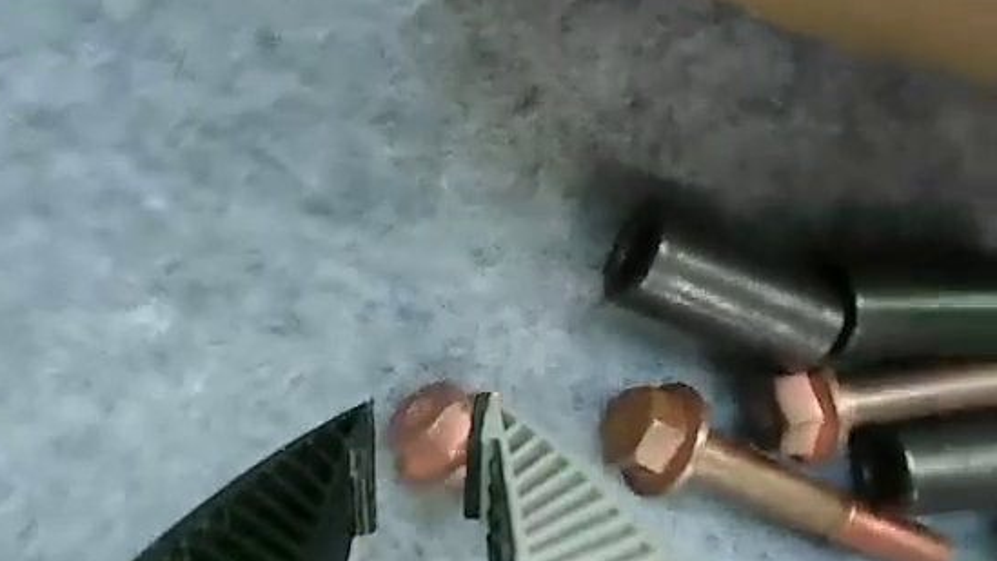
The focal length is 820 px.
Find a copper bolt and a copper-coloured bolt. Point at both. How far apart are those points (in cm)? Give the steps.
Copper bolt: at (821, 405), depth ≈ 12.6 cm
Copper-coloured bolt: at (429, 427), depth ≈ 12.3 cm
Difference across the image ≈ 6.0 cm
Depth difference = 12.6 - 12.3 = 0.3 cm
Distance = √(difference across the image² + depth difference²) = √(6.0² + 0.3²) = 6.0 cm
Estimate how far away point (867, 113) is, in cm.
12.8
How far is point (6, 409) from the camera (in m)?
0.134
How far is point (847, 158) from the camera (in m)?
0.130
